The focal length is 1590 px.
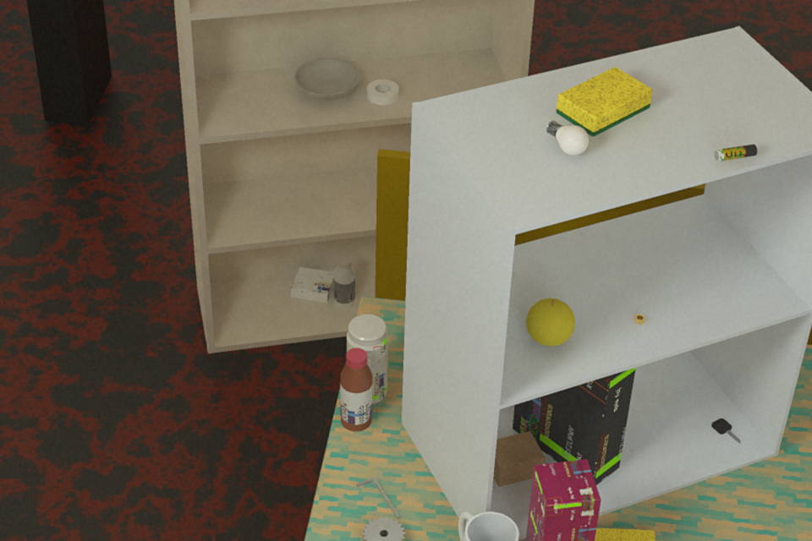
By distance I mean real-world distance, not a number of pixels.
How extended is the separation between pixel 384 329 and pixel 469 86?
3.578 ft

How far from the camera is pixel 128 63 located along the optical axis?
435.2 cm

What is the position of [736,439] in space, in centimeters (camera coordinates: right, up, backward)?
(48.4, -24.7, -233.4)

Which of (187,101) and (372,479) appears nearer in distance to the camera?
(372,479)

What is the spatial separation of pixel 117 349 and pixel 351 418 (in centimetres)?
130.5

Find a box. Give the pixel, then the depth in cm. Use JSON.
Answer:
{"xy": [516, 458], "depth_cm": 224.6}

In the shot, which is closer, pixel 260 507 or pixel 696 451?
pixel 696 451

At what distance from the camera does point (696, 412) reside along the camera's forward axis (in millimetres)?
2379

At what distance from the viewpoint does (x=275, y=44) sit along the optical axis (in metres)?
3.275

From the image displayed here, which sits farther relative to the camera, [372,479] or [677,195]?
[677,195]

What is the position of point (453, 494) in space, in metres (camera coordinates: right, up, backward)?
(0.066, -0.312, -2.216)

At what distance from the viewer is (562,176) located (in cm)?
187.5

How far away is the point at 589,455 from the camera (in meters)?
2.228

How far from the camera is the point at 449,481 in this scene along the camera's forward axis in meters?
2.218

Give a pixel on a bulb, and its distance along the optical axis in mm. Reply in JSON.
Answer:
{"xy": [569, 137], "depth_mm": 1884}

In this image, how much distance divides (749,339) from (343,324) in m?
1.411

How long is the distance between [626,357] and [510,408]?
358 millimetres

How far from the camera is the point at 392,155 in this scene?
105.26 inches

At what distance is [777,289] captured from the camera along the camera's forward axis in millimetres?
2163
